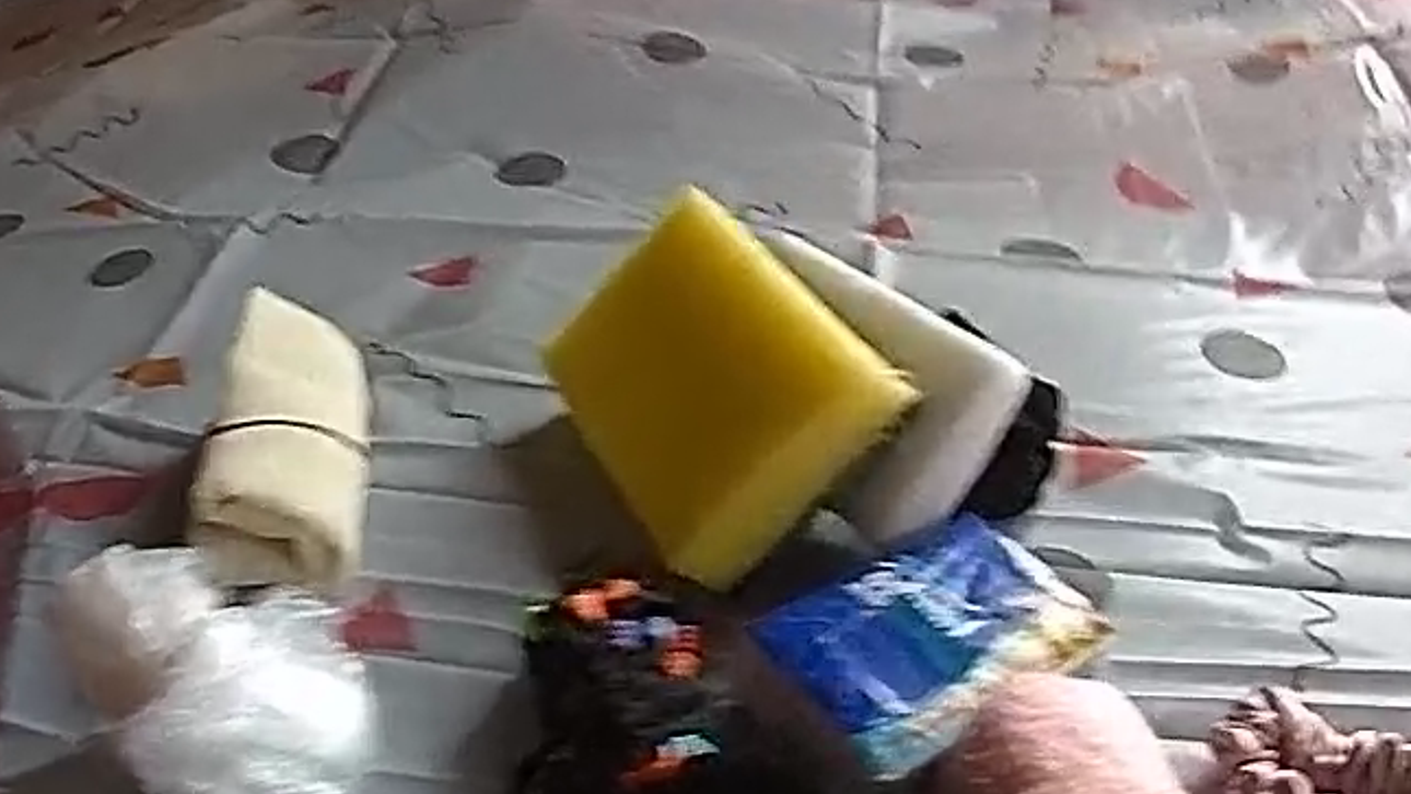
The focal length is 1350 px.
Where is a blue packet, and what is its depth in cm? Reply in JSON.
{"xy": [900, 646], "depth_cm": 28.5}
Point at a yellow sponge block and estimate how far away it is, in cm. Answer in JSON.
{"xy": [718, 390], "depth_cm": 33.3}
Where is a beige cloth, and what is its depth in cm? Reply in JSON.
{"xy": [281, 488], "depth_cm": 32.8}
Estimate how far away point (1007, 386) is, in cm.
31.4
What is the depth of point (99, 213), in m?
0.538
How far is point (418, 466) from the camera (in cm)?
38.2
